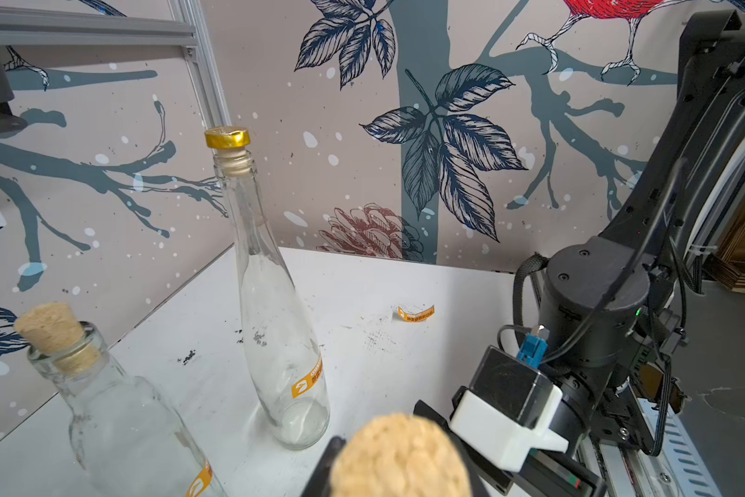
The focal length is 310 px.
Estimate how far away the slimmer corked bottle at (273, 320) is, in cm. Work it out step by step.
True size ≈ 33.4 cm
Edge pixels: (225, 126), (305, 447)
Apparent size = √((305 - 225)² + (447 - 126)²) = 331 px
Distance = focal length × true size / apparent size = 310 × 33.4 / 331 = 31.3 cm
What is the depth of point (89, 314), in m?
0.518
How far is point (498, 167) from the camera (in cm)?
62.2
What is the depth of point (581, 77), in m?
0.519
